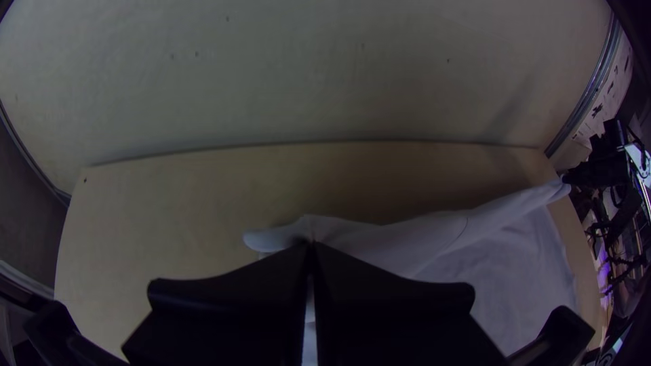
Q1. how far away is the surface at column 437, row 150 from the camera in this shot
Roughly is fine. Don't use digits.
A1. three hundred eighty-five millimetres

Q2. between the surface at column 386, row 88 and the surface at column 422, row 36 which is further from camera
A2. the surface at column 386, row 88

Q3. is the surface at column 495, row 257 nearer to camera compared to the surface at column 430, row 25
Reply YES or NO.
A3. NO

Q4. For the log: distance between the surface at column 178, row 79 and the surface at column 274, row 129? Roughly is fine. Don't use digits.
A4. one hundred fifty-one millimetres

